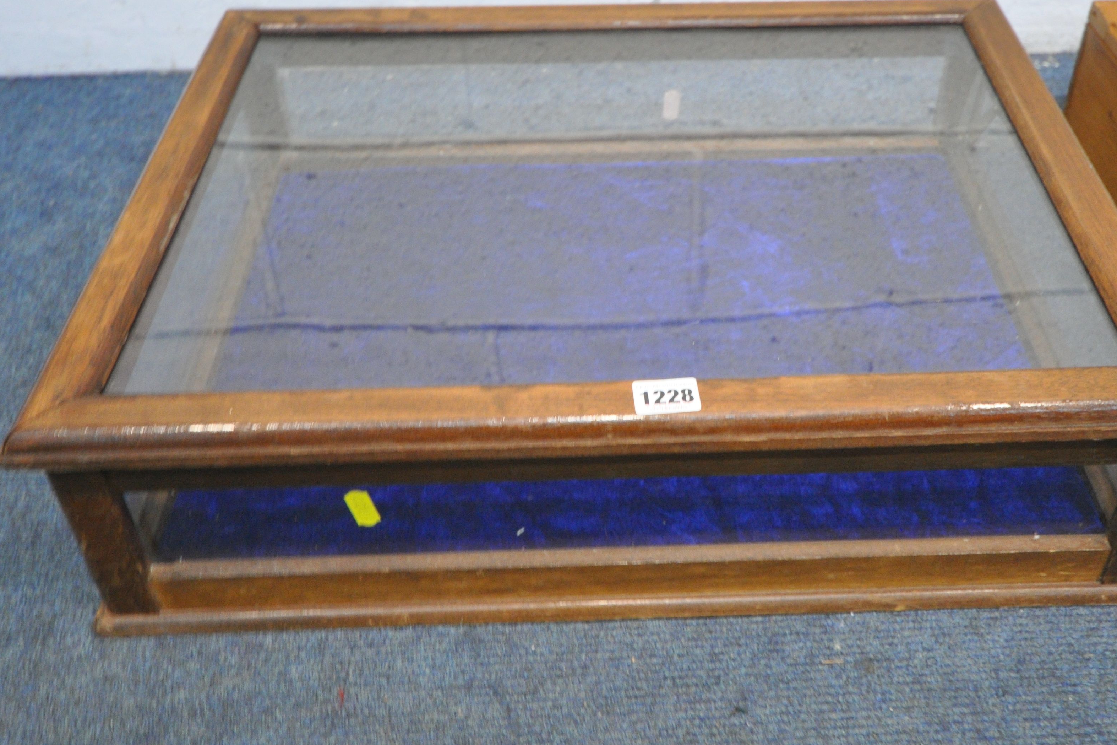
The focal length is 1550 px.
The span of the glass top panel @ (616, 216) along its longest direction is 518 mm.
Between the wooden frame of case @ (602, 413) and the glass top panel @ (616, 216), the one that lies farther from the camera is the glass top panel.
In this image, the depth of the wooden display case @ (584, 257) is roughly 893 mm.
